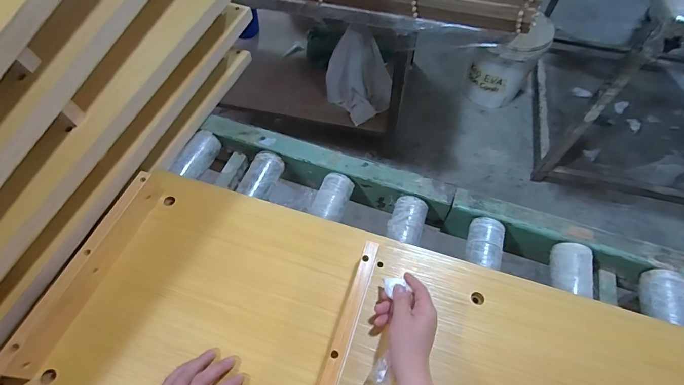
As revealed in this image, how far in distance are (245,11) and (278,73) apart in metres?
1.058

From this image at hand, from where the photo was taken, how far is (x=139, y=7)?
1.716 feet

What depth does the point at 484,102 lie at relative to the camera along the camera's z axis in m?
1.700

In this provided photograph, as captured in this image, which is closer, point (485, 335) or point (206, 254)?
point (485, 335)

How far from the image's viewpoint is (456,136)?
1.733m

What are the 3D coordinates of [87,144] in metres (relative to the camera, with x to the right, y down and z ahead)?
(-0.350, -0.067, 0.499)

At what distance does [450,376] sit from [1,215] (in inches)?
24.01

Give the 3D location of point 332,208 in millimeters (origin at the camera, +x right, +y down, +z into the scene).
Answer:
(-17, 31, 675)

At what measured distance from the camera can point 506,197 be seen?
148.4 cm

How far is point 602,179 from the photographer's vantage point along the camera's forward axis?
1400 mm

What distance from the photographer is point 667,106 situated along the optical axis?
1637mm

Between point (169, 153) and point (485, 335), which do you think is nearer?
point (485, 335)

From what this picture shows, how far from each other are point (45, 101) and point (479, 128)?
1.654 meters

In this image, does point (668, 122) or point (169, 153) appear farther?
point (668, 122)

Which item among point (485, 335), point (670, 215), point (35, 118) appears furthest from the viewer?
point (670, 215)

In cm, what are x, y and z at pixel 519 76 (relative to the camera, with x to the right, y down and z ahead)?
(79.3, -51.9, 162.0)

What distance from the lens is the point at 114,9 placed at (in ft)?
1.615

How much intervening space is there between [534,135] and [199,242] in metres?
1.568

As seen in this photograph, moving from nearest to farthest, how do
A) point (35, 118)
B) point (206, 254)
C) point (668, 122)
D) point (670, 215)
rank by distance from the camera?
point (35, 118)
point (206, 254)
point (670, 215)
point (668, 122)

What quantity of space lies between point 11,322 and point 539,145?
1.740m

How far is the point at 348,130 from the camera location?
160.1 cm

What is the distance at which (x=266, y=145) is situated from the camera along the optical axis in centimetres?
75.0

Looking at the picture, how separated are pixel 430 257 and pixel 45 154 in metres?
0.565
